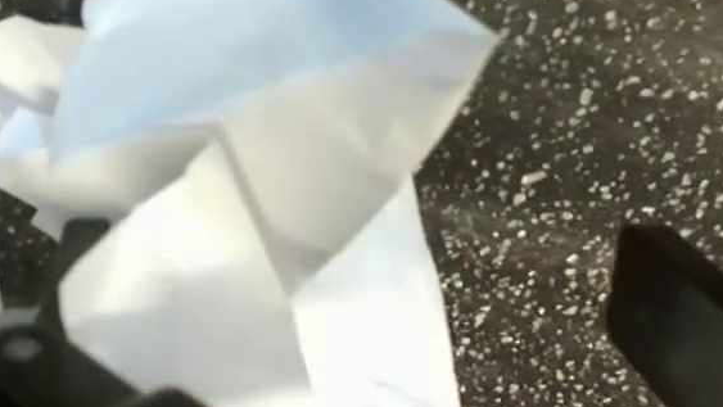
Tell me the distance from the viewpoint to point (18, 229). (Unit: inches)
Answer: 7.9 inches
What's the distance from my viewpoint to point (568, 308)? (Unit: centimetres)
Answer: 25.0 centimetres
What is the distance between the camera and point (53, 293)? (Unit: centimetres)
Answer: 12.7 centimetres
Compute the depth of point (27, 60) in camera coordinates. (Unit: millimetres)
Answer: 169 millimetres
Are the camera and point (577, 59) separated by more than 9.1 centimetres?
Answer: yes
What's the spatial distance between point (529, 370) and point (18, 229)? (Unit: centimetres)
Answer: 13.7 centimetres
